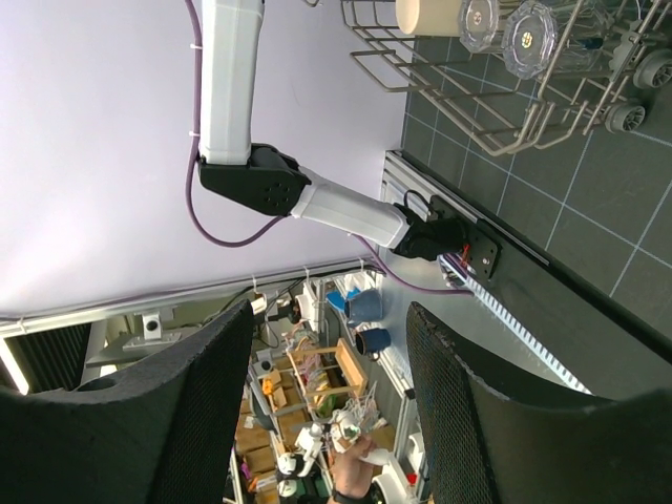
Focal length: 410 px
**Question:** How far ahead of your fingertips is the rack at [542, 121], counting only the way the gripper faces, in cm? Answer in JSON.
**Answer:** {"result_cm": 24.7}

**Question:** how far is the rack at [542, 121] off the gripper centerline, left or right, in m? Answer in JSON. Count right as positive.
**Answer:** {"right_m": 0.187}

